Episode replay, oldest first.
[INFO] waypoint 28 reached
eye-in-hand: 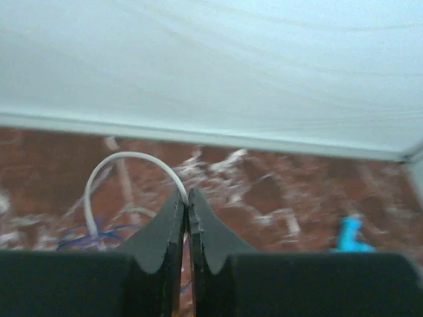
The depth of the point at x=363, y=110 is 67.5 cm.
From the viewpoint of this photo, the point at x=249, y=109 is 61.4 cm away.
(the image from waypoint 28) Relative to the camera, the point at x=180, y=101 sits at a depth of 56.6 cm.
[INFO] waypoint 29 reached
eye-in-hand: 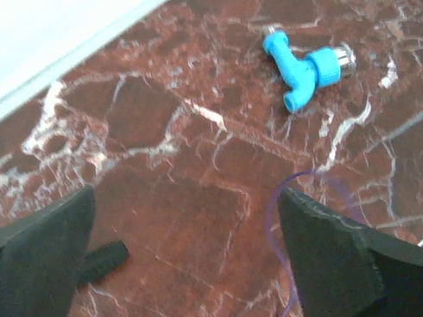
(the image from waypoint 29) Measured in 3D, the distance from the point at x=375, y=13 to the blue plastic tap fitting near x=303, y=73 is 18.4 cm.
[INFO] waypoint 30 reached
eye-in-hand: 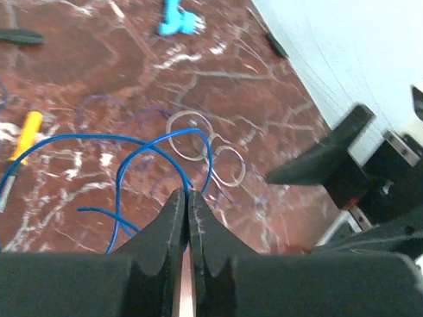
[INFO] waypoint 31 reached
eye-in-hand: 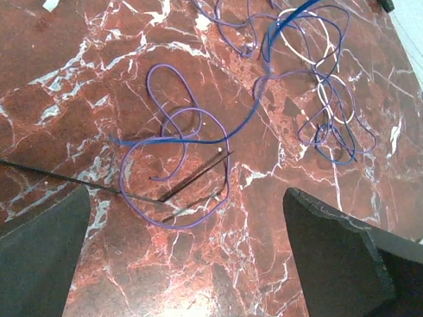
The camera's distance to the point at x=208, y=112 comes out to 28.2 cm.
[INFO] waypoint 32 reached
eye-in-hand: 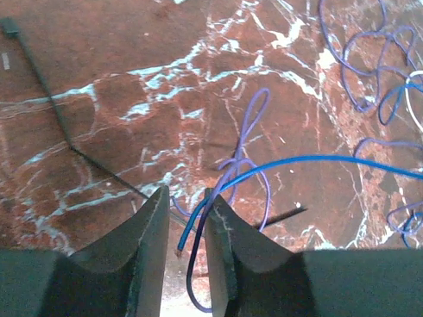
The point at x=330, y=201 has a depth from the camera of 26.7 cm.
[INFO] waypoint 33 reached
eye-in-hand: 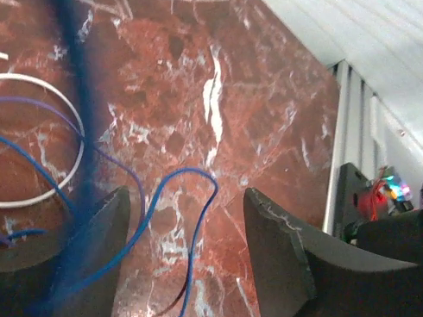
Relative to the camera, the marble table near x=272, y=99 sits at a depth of 32.5 cm.
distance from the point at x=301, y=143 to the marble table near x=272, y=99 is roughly 5.0 cm
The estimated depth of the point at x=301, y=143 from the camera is 32.6 cm.
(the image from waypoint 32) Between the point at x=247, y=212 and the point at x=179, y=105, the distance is 8.1 cm.
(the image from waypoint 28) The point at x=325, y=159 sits 73.7 cm from the camera.
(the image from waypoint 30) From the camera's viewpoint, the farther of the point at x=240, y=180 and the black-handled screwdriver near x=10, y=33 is the point at x=240, y=180.
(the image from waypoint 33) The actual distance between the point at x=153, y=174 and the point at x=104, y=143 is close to 3.5 cm.
